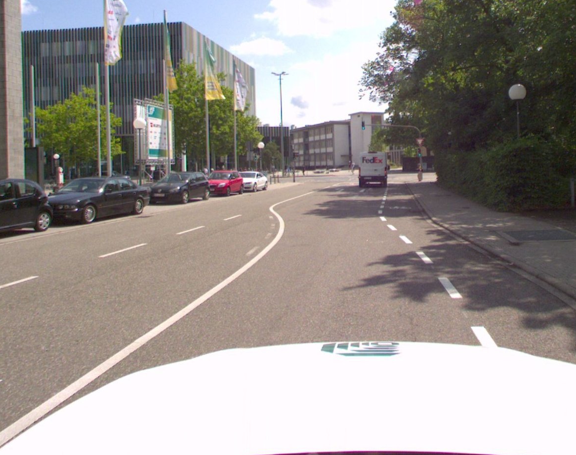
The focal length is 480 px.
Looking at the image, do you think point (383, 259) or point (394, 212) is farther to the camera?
point (394, 212)

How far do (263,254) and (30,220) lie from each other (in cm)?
786

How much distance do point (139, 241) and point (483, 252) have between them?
722 centimetres

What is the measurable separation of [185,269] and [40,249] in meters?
4.64

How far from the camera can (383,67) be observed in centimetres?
3422

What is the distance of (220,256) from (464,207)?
999 centimetres

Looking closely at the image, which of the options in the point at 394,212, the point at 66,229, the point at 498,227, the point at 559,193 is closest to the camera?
the point at 498,227

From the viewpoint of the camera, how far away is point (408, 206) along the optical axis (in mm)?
17498

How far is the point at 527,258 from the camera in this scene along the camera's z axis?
7.01 meters

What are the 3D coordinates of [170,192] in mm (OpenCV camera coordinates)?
(-5153, -1643, 22718)

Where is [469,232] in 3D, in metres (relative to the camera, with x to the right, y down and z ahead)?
(3.86, 0.13, 9.78)

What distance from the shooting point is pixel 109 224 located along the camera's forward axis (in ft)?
51.0

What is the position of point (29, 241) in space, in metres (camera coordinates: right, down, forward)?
(-5.90, 0.23, 12.31)

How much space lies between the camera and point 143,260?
28.3ft

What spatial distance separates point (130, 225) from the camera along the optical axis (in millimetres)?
15109

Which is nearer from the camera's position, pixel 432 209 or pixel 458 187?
pixel 432 209

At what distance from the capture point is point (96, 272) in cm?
771

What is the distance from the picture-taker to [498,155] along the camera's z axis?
13.5 m

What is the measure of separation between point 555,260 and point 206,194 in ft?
67.3

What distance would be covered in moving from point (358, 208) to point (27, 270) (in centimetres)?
1102

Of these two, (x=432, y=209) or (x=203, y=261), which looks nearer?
(x=203, y=261)

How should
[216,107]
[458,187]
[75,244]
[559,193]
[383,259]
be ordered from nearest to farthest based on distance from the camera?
[383,259]
[75,244]
[559,193]
[458,187]
[216,107]

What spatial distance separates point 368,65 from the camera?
3343cm
